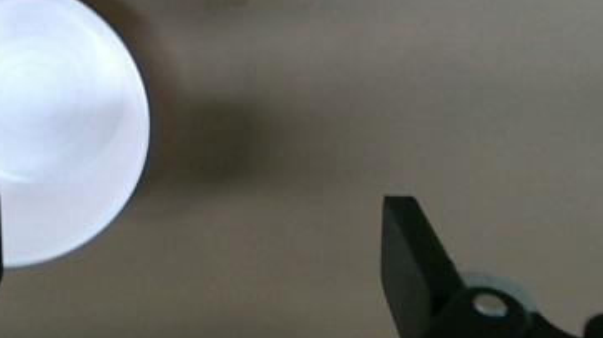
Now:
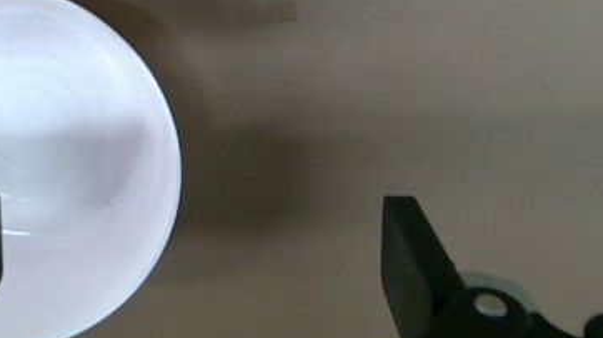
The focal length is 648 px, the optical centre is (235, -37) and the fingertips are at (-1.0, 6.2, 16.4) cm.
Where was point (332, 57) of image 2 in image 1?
[279, 35]
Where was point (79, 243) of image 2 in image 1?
[73, 186]
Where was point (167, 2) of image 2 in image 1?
out of view
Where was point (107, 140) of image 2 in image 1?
[95, 104]
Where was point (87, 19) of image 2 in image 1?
[77, 6]
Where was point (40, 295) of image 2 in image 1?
[40, 224]
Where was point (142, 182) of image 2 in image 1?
[121, 139]
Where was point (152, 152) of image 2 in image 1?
[130, 114]
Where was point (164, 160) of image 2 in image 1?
[138, 121]
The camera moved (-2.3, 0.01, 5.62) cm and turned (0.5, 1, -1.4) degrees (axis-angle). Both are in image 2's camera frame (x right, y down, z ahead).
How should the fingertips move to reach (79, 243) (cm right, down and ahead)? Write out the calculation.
In image 1: (73, 186)
Lens distortion: small
Without the rotation = (73, 186) rotated by (-0.5, -1, 1.4) degrees = (55, 189)
Parallax in y = 189 - 243 = -54 px
Pixels from centre = 189 - (-37) = 226 px
Depth = (focal length · move down - pixels from centre · move ahead) / parallax = (648 · 0.01 - 226 · 5.62) / (-54) = (6.48 - 1270.12) / (-54) = -1263.64 / (-54) = 23.4 cm
Right of the camera ≈ -5.7 cm
Down from the camera ≈ 10.2 cm
Offset = (right, down, depth) - fingertips = (-5.7, 10.2, 23.4) - (-1.0, 6.2, 16.4) = (-4.7, 4.0, 7.0) cm
Between the fingers? no
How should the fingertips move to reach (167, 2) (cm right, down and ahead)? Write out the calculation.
In image 1: out of view, so can't triangulate
Depth by eye ≈ 23.7 cm
Right of the camera = (x - centre x) · depth / focal length = (167 - 235) · 23.7 / 648 = -2.5 cm
Down from the camera = (y - centre y) · depth / focal length = (2 - (-37)) · 23.7 / 648 = 1.4 cm
Offset = (right, down, depth) - fingertips = (-2.5, 1.4, 23.7) - (-1.0, 6.2, 16.4) = (-1.5, -4.8, 7.3) cm
Between the fingers? no
